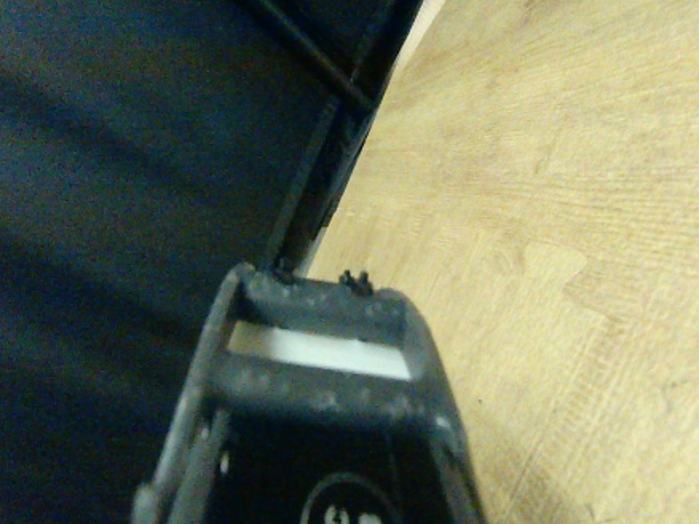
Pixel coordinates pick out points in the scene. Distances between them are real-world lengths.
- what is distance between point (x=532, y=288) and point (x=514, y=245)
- 33 mm
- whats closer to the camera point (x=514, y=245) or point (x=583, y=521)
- point (x=583, y=521)
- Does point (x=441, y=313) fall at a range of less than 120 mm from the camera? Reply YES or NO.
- NO
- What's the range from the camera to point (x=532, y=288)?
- 233 mm
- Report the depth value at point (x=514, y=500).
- 195 mm
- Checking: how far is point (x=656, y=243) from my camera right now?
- 187 mm
